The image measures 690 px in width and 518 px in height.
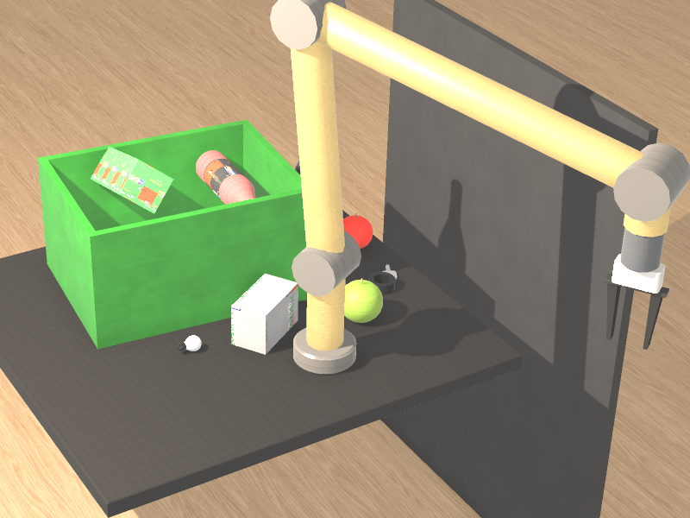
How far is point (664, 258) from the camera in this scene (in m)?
4.19

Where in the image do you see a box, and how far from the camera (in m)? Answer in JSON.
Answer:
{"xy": [132, 179], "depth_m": 2.506}

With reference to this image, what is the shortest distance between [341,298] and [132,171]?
16.22 inches

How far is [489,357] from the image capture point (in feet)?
8.34

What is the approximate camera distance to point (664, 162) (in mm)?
2044

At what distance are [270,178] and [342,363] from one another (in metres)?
0.42

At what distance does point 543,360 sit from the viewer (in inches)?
113.29

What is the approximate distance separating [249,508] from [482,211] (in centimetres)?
85.0

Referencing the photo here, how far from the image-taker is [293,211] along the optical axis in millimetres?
2574

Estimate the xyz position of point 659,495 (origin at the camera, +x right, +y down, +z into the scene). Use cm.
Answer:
(69.6, 52.4, 331.4)

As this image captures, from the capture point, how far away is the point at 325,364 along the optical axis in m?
2.47

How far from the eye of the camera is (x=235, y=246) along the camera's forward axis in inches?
100.59

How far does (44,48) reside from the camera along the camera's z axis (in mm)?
5322

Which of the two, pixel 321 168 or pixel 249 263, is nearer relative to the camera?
pixel 321 168

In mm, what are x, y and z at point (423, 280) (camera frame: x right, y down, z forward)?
(145, 39, 2748)

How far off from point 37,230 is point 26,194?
0.22 m

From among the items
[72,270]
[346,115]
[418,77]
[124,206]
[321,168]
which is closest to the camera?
[418,77]

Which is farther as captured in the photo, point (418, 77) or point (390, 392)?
point (390, 392)
